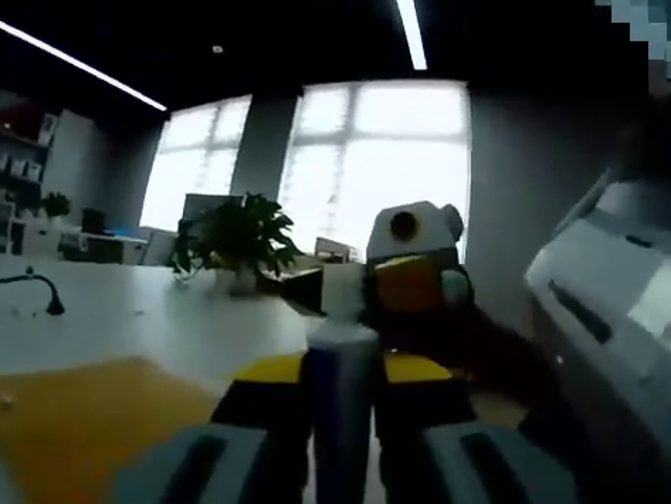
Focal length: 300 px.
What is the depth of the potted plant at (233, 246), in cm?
112.3
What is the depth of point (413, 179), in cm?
269.5
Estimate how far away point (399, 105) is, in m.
2.862
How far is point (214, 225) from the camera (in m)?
1.040
